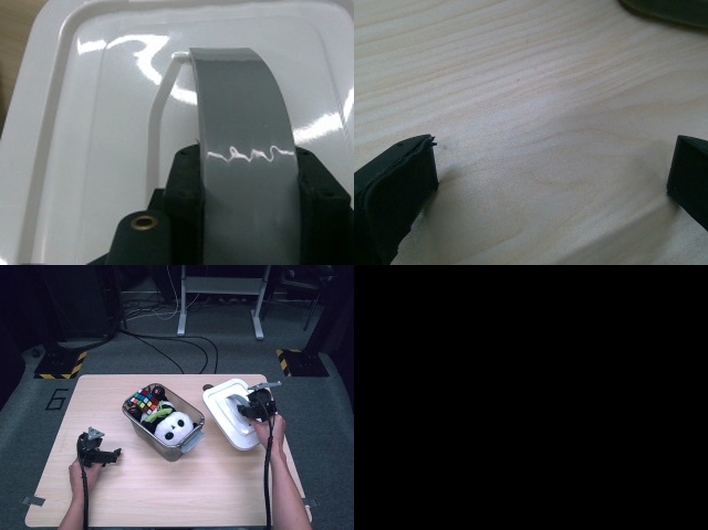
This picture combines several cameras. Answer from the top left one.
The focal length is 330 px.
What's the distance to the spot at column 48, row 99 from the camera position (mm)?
142
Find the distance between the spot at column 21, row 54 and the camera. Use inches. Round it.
13
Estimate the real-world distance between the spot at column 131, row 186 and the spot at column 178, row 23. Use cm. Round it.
9
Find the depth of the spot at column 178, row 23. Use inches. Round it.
6
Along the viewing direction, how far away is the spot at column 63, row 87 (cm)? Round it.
15
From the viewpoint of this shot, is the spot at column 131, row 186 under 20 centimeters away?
yes
